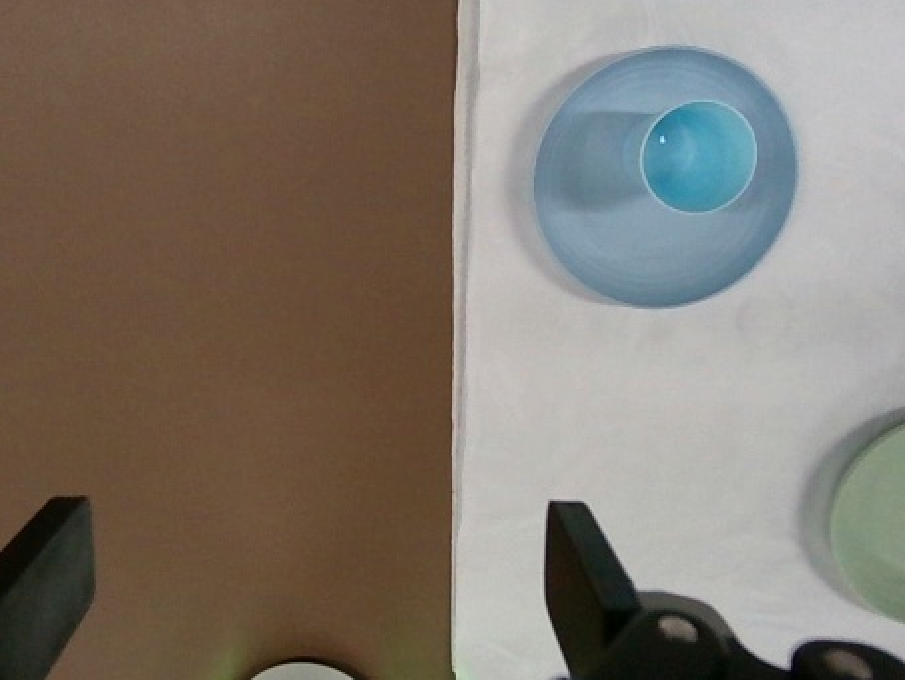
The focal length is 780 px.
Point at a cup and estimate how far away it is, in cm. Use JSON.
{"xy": [698, 156], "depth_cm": 57.1}
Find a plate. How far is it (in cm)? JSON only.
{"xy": [589, 196], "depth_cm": 59.9}
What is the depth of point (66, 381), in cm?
66.1
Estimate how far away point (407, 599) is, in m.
0.688
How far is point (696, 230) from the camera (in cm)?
59.9
